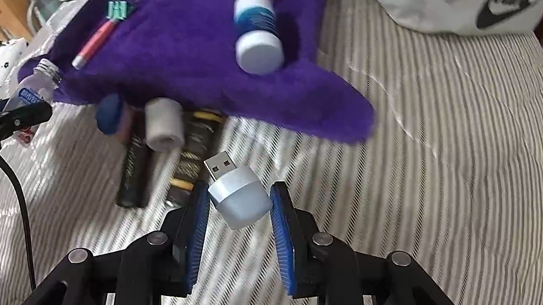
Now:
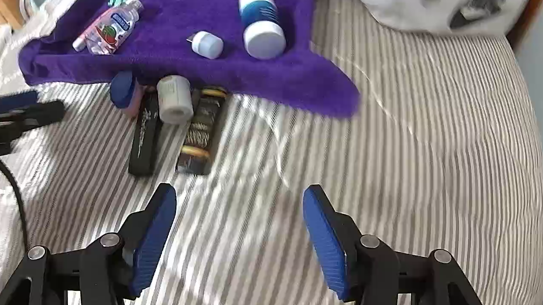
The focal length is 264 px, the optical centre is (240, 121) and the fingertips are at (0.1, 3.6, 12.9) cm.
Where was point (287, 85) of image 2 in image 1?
[286, 105]
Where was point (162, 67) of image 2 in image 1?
[153, 86]
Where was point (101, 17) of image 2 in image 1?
[100, 31]
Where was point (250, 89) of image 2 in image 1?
[246, 110]
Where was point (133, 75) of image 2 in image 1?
[120, 99]
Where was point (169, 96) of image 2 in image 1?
[156, 121]
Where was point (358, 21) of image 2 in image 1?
[374, 24]
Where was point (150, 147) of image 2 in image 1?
[139, 177]
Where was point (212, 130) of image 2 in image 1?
[203, 160]
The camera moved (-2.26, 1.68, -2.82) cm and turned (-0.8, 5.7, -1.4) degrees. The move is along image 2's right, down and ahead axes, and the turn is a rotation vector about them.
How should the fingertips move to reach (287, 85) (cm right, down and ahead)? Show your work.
In image 1: (286, 105)
Lens distortion: small
Corrected for the turn = (286, 105) rotated by (0.8, -5.7, 1.4) degrees = (260, 102)
Shift in x = 260 - 287 = -27 px
Pixels from centre = 260 - 240 = 20 px
Depth = (focal length * move right - pixels from centre * move ahead) / shift = (264 * (-2.26) - 20 * (-2.82)) / (-27) = (-596.64 - (-56.4)) / (-27) = -540.24 / (-27) = 20.0 cm
Right of the camera ~ 3.7 cm
Down from the camera ~ -2.8 cm
From the fingertips = (right, down, depth) - fingertips = (3.7, -2.8, 20.0) - (0.1, 3.6, 12.9) = (3.6, -6.4, 7.1) cm
Between the fingers? no
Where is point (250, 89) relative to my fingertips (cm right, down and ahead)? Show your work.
In image 1: (246, 110)
Lens distortion: small
Corrected for the turn = (246, 110) rotated by (0.8, -5.7, 1.4) degrees = (220, 106)
Shift in x = 220 - 250 = -30 px
Pixels from centre = 220 - 240 = -20 px
Depth = (focal length * move right - pixels from centre * move ahead) / shift = (264 * (-2.26) - (-20) * (-2.82)) / (-30) = (-596.64 - 56.4) / (-30) = -653.04 / (-30) = 21.8 cm
Right of the camera = (x - centre x) * depth / focal length = (250 - 240) * 21.8 / 264 = 0.8 cm
Down from the camera = (y - centre y) * depth / focal length = (89 - 121) * 21.8 / 264 = -2.6 cm
From the fingertips = (right, down, depth) - fingertips = (0.8, -2.6, 21.8) - (0.1, 3.6, 12.9) = (0.7, -6.2, 8.9) cm
Between the fingers? no
